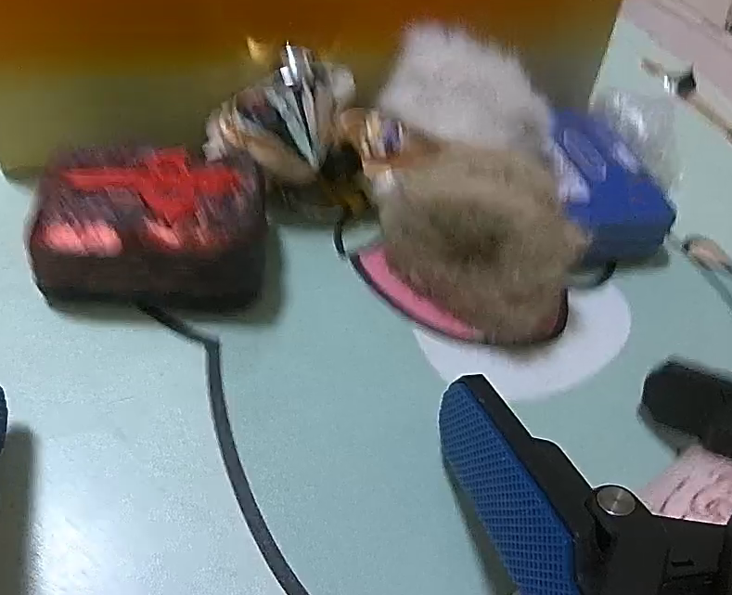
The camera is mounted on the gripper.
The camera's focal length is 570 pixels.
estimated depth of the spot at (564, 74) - 20.7 cm.
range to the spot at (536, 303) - 14.1 cm.
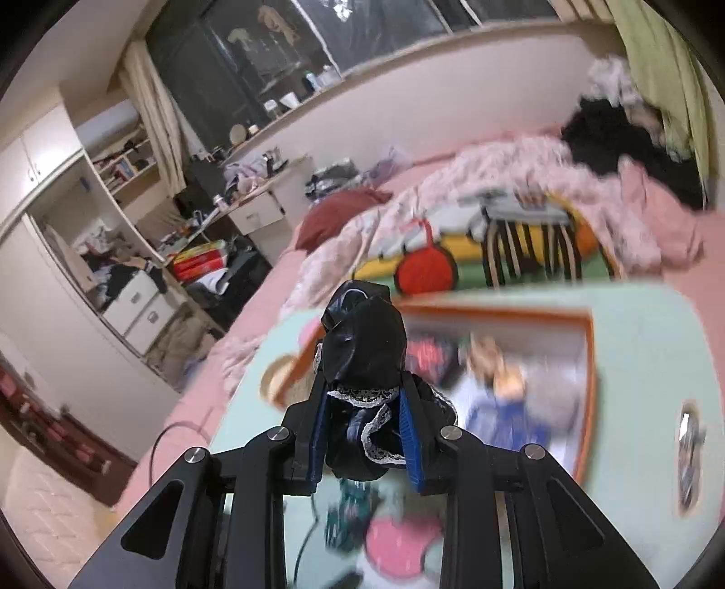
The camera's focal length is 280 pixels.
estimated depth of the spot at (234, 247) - 173.4 cm.
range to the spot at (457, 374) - 22.6 cm.
